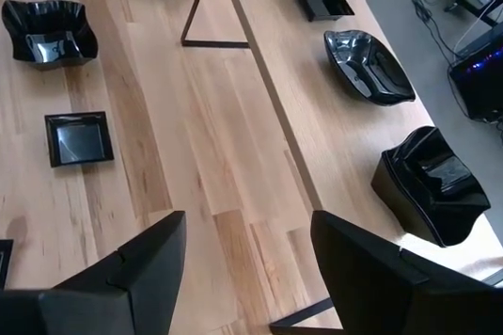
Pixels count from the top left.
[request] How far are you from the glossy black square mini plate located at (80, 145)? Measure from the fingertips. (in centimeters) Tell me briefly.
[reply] approx 28.4 cm
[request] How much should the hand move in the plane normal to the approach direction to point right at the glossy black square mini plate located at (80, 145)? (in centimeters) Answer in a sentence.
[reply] Go 17.0 cm left and 3.7 cm down.
